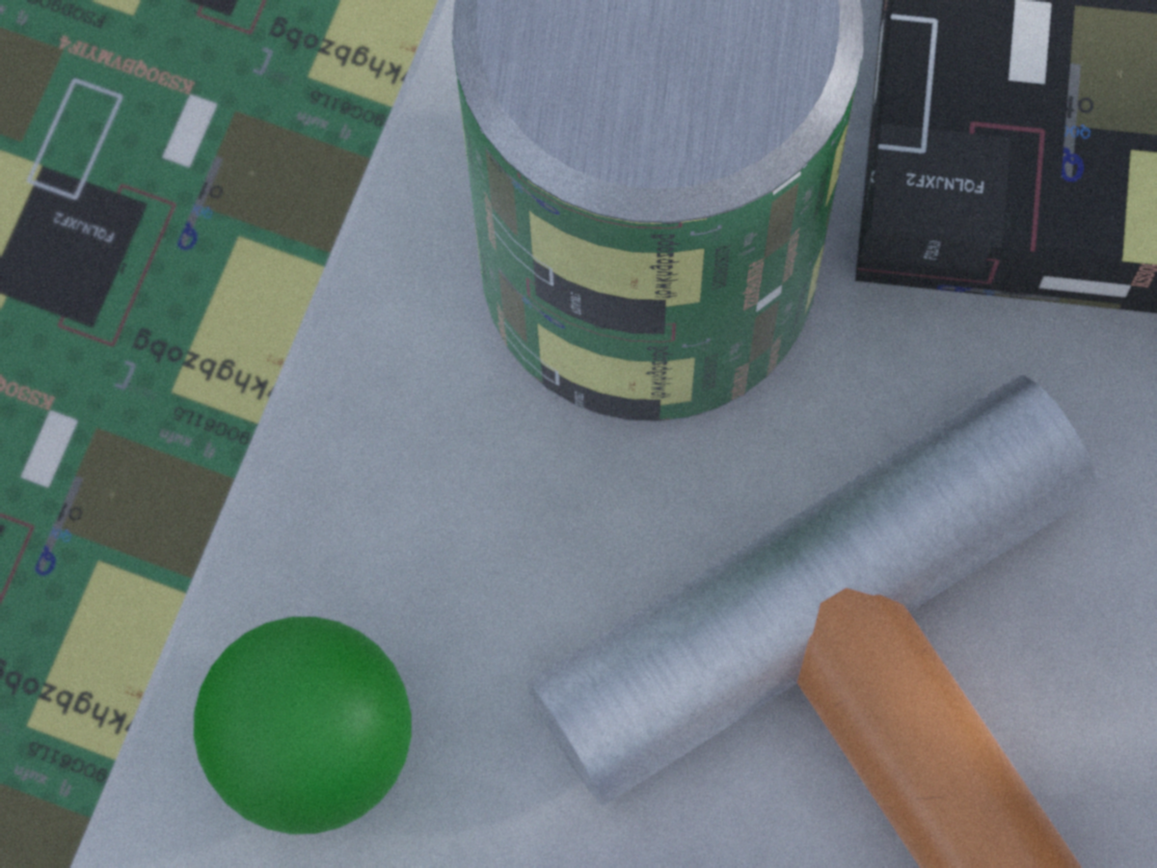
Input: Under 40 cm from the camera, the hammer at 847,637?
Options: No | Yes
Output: No
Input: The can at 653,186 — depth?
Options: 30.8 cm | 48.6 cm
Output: 48.6 cm
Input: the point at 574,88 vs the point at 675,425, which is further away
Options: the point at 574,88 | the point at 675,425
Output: the point at 675,425
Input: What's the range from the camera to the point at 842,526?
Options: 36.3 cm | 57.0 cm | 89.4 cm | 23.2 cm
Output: 57.0 cm
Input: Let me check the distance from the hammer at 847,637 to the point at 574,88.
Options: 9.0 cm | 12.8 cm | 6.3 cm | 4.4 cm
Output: 12.8 cm
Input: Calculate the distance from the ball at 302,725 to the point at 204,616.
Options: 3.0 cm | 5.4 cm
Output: 5.4 cm
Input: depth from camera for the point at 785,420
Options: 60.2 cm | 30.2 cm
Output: 60.2 cm
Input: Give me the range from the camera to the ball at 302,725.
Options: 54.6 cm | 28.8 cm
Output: 54.6 cm
